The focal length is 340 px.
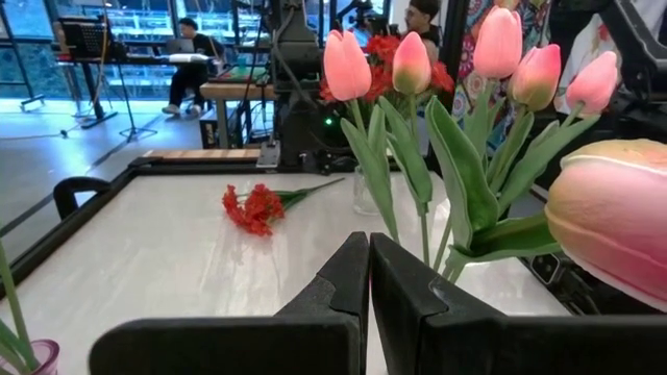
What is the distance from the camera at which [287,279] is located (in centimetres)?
47.1

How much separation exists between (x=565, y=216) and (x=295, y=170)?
752mm

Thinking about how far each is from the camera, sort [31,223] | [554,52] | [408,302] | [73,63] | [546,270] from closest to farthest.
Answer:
[408,302] → [554,52] → [546,270] → [31,223] → [73,63]

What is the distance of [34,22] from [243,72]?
292.4cm

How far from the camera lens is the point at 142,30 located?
352.6cm

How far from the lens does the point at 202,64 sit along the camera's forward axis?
3.506 meters

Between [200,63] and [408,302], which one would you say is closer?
[408,302]

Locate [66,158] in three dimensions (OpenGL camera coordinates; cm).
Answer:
(-238.8, 28.2, -294.4)

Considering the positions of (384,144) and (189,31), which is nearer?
(384,144)

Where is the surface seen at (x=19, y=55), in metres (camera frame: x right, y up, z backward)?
(-3.498, 1.488, -3.688)

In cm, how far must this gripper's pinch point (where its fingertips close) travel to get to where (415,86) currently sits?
20.3

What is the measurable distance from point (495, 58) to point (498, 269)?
370 mm

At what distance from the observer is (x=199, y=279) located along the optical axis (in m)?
0.466

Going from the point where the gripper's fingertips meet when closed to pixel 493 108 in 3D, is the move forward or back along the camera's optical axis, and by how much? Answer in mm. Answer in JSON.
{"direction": "forward", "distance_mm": 156}

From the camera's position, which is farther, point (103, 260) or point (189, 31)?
point (189, 31)

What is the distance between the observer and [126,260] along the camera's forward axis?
496 millimetres

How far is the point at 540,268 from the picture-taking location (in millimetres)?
484

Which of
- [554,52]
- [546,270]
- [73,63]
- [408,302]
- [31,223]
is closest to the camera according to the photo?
[408,302]

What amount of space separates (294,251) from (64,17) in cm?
413.2

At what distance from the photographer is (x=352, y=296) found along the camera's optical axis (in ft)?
0.213

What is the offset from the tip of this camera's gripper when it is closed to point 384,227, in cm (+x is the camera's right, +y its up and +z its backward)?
(7.4, -4.7, -49.7)

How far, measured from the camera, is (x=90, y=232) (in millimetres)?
555

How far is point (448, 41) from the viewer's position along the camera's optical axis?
730 millimetres

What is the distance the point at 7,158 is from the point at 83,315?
3.597m

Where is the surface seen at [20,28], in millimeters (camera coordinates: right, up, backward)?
(-3328, 1705, -3525)

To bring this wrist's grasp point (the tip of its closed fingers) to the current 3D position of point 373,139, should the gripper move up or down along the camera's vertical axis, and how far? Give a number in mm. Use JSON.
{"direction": "up", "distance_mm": 60}

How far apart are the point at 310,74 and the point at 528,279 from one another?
0.446 meters
